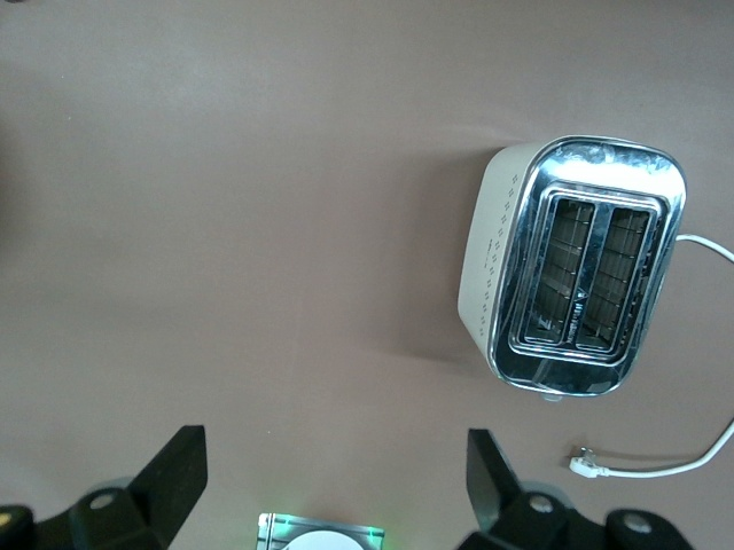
Checking: how far is point (63, 158) from my camera right now in centimetres? Digits only. 56.1
Give the depth of point (122, 358) relative to the camera. I need it in centimetres. Digits only. 62.5
Along the viewing direction, how far away is point (176, 353) in centimetres? Digits only. 62.4
How far off is point (438, 496) from whoever took this picture in centimetres? Digits only. 68.1
